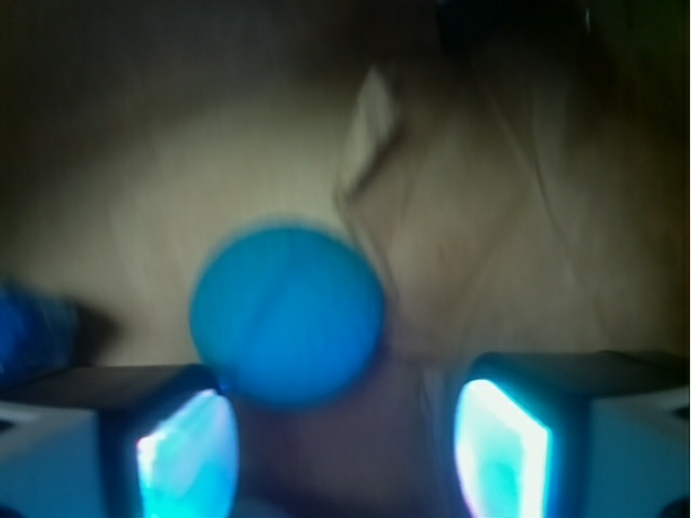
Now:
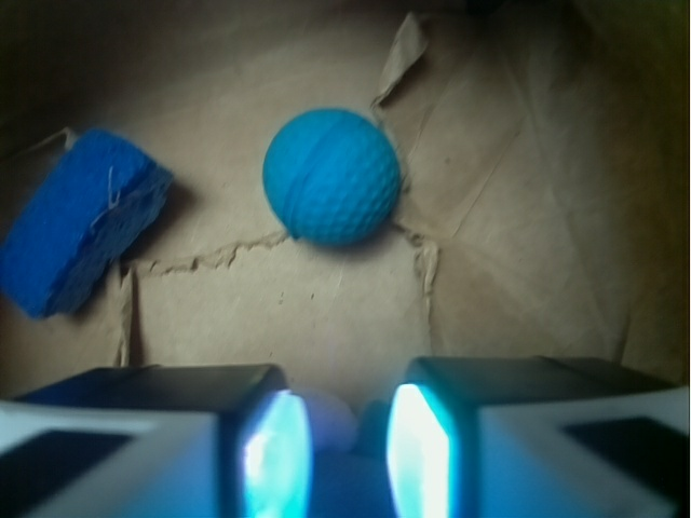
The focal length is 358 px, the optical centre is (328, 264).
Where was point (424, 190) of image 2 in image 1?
[416, 292]
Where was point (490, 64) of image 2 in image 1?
[480, 115]
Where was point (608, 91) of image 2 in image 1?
[635, 143]
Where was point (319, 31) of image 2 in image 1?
[256, 91]
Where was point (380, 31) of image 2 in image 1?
[335, 83]
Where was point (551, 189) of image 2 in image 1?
[570, 269]
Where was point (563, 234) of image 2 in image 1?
[589, 325]
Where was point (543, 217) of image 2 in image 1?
[564, 306]
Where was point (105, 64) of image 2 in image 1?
out of view
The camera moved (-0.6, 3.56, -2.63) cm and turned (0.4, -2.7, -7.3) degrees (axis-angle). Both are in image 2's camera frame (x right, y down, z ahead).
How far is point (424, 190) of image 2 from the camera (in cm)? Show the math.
In image 1: (416, 292)
Lens distortion: small
Corrected for the turn = (416, 292) rotated by (-0.4, 2.7, 7.3) degrees = (430, 307)
Parallax in y = 307 - 190 = 117 px
Pixels from centre = 307 - 264 = 43 px
Depth = (focal length * move down - pixels from centre * move ahead) / parallax = (358 * 3.56 - 43 * (-2.63)) / 117 = (1274.48 - (-113.09)) / 117 = 1387.57 / 117 = 11.9 cm
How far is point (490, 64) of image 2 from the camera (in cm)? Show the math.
In image 1: (480, 115)
Lens distortion: too large to triangulate
Depth by eye ≈ 11.8 cm
